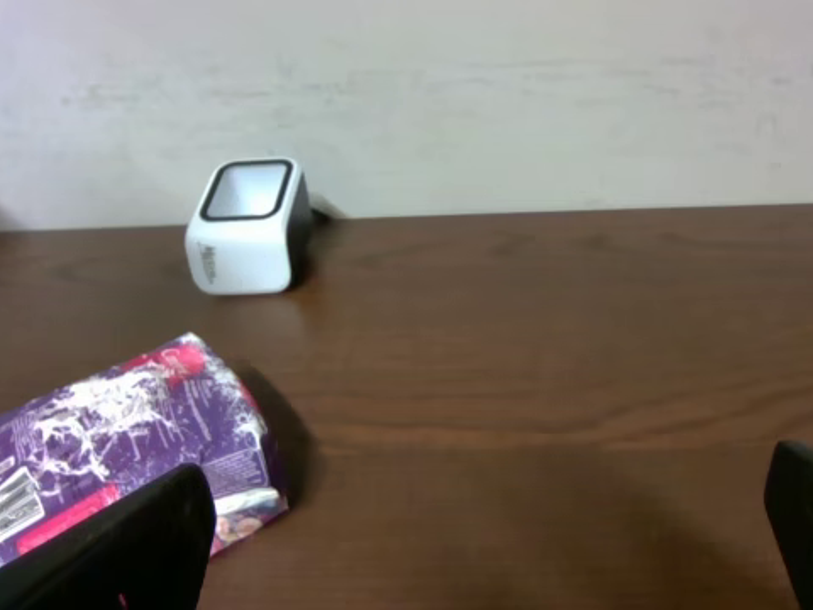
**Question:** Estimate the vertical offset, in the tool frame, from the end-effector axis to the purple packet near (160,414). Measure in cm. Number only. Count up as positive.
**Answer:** -8.2

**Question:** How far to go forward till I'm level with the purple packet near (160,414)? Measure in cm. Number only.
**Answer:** 13.7

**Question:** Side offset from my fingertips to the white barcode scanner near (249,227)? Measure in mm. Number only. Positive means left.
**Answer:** +187

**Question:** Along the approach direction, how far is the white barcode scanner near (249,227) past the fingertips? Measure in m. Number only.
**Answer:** 0.358

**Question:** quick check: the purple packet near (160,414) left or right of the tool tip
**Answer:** left

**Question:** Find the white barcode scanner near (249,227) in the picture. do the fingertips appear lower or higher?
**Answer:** lower

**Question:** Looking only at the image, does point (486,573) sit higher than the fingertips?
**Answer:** no

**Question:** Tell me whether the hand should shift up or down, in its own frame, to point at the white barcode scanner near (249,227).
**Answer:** down

